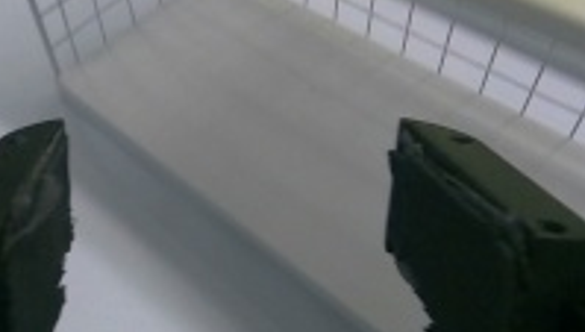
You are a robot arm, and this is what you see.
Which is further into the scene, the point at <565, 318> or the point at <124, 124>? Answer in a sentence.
The point at <124, 124>, it's more distant.
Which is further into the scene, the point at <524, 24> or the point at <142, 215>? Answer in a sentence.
The point at <142, 215>, it's more distant.
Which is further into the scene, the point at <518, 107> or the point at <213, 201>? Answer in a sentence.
The point at <518, 107>, it's more distant.
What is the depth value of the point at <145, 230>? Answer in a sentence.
I'd estimate 0.34 m.
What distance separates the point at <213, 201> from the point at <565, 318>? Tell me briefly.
About 0.27 m apart.
